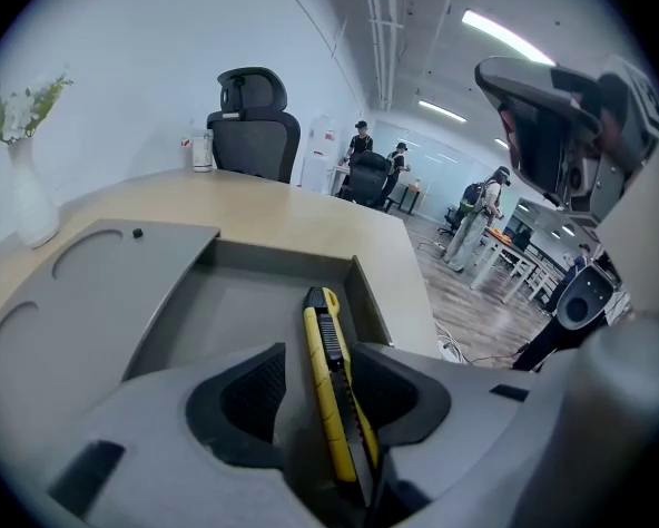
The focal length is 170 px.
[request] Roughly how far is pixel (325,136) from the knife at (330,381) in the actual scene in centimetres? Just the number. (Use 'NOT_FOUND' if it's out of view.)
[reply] 210.2
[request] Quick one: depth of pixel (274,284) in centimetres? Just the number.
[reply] 16.1
